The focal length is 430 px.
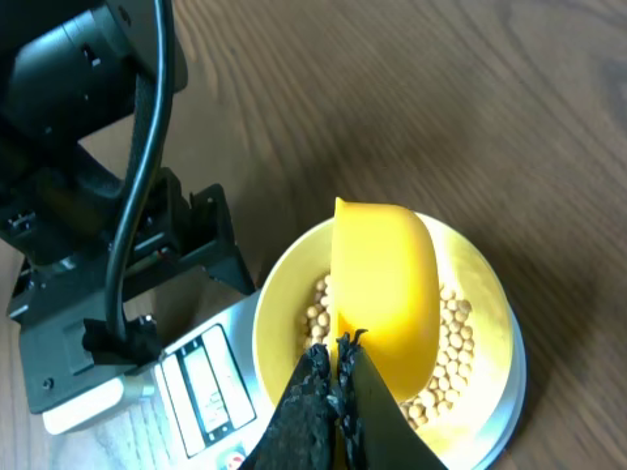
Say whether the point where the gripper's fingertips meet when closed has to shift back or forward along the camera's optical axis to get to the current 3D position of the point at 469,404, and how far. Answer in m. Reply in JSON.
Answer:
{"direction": "forward", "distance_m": 0.090}

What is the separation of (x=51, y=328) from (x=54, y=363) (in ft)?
0.06

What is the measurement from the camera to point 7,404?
33.9 centimetres

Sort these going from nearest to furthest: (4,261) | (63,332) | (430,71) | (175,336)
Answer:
(63,332) < (175,336) < (430,71) < (4,261)

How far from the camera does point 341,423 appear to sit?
6.7 cm

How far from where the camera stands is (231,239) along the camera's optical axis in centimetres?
23.8

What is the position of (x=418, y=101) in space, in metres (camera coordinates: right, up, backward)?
(0.083, 0.106, -0.333)

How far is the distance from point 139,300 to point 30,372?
0.15m

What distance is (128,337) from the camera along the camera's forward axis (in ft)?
0.59

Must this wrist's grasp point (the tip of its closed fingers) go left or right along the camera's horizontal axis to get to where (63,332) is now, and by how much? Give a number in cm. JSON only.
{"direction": "left", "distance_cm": 11.3}

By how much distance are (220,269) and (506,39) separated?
28.5 centimetres

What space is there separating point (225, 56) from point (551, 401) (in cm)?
39.2

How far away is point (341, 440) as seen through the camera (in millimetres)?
65

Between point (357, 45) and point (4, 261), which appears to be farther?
point (4, 261)

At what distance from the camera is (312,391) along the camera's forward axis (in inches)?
3.00

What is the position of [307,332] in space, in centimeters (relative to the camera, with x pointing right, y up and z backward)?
(-0.3, -5.4, -23.7)

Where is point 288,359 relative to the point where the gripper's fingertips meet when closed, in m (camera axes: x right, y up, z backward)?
(-0.015, -0.031, -0.129)

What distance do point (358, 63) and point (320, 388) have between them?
34.0cm

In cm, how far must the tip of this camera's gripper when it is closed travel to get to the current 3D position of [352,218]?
4.9

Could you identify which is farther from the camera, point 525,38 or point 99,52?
point 525,38

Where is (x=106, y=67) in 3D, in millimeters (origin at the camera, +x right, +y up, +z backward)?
(-75, 61, -154)

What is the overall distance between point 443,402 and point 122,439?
22.8cm

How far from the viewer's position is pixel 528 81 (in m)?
0.31

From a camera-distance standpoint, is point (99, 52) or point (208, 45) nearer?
point (99, 52)

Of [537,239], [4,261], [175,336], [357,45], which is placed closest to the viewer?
[537,239]

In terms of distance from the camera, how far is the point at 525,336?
0.25 metres

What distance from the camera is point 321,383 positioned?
79mm
